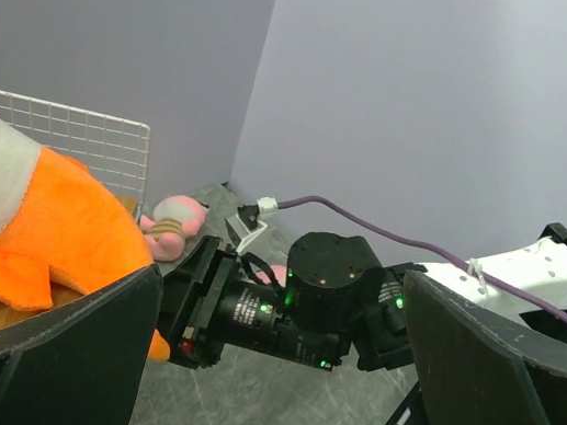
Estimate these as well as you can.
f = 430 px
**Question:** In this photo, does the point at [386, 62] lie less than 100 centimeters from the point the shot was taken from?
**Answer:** Yes

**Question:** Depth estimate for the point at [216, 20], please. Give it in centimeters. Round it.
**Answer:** 87

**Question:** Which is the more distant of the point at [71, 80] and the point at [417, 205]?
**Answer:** point at [417, 205]

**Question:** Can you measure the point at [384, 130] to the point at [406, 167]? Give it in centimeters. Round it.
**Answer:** 9

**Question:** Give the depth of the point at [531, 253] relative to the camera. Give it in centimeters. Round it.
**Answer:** 43

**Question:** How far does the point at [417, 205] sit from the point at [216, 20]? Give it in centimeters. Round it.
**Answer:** 55

